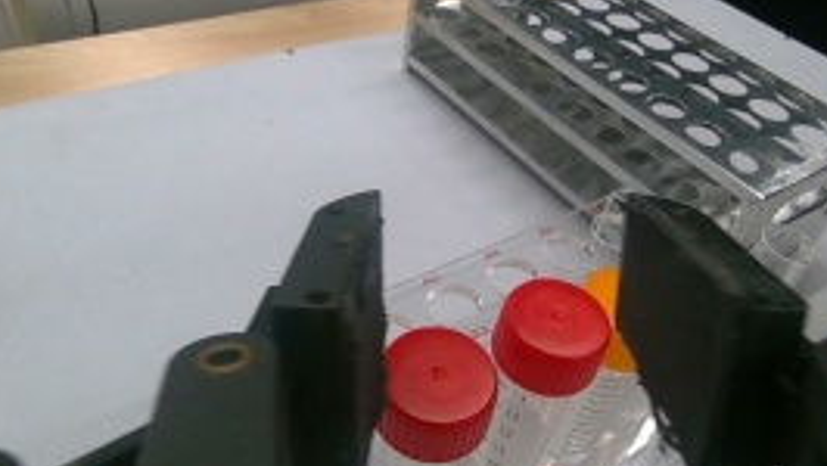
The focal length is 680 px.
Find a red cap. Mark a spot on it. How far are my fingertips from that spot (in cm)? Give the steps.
Where the fingertips would meet: pixel (495, 251), depth ≈ 11.2 cm
Red cap: pixel (443, 386), depth ≈ 11.0 cm
Ahead = object depth - fingertip depth = 11.0 - 11.2 = -0.2 cm
Right of the fingertips ≈ -0.9 cm
Down from the fingertips ≈ 2.2 cm
Distance = sqrt(ahead^2 + right^2 + down^2) = sqrt((-0.2)^2 + (-0.9)^2 + 2.2^2) = 2.4 cm
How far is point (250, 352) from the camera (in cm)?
7.3
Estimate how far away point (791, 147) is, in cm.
28.8
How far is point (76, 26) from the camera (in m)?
1.76
